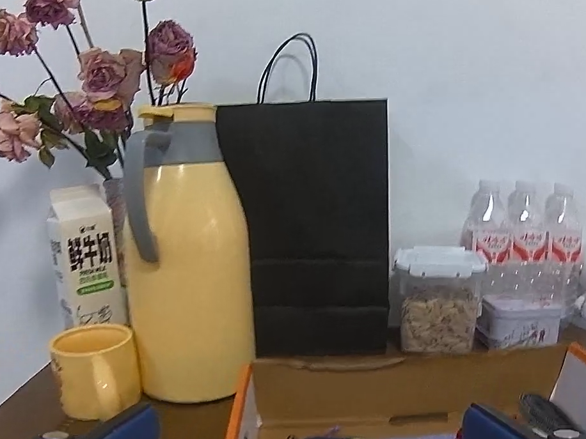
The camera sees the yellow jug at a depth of 46.1 cm.
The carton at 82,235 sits 53.3 cm from the camera.
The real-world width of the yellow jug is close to 13.2 cm.
